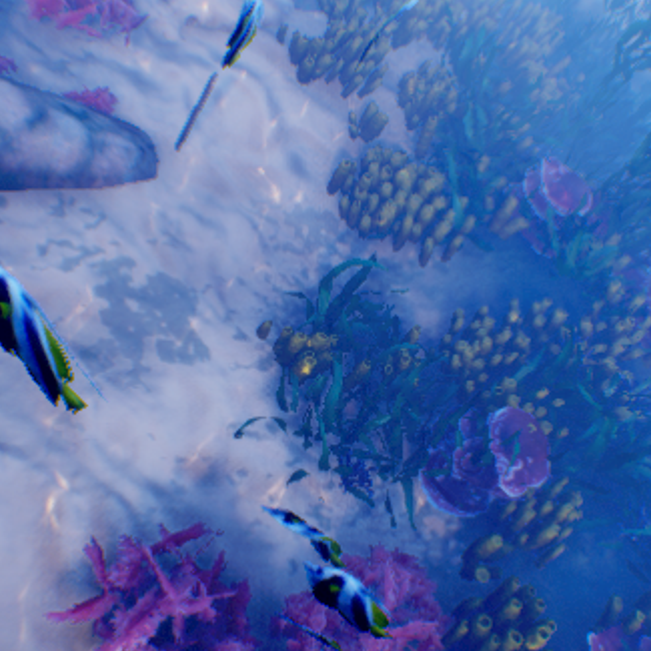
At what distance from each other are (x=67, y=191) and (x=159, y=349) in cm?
195

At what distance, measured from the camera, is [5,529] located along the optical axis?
4.93 metres

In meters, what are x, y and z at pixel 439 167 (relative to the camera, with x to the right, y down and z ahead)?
(1.54, -2.07, 8.80)

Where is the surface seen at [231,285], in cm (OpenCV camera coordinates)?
(-106, -42, 740)

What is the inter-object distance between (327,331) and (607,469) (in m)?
3.84

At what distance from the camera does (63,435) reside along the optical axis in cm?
553

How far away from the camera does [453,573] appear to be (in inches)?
258

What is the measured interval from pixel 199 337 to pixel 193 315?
27 centimetres

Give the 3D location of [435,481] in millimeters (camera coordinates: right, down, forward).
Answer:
(1188, 1705, 6734)

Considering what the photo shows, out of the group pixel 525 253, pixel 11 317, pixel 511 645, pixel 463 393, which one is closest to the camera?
pixel 11 317

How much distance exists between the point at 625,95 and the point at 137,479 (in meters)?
12.6

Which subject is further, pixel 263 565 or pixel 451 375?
pixel 451 375

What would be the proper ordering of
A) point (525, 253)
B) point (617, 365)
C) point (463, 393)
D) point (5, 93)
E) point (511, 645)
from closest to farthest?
point (511, 645) → point (5, 93) → point (463, 393) → point (617, 365) → point (525, 253)

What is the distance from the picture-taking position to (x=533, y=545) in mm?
6833

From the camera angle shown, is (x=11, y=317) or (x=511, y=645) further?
(x=511, y=645)

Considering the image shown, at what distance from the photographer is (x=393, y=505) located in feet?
22.4

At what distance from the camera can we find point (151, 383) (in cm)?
620

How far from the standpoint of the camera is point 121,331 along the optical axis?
6.33 meters

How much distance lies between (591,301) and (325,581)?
23.1ft

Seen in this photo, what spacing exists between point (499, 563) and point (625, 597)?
1582 mm

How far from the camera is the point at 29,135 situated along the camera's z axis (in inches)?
255

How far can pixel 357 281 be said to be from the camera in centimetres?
772

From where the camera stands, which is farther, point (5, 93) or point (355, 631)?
point (5, 93)
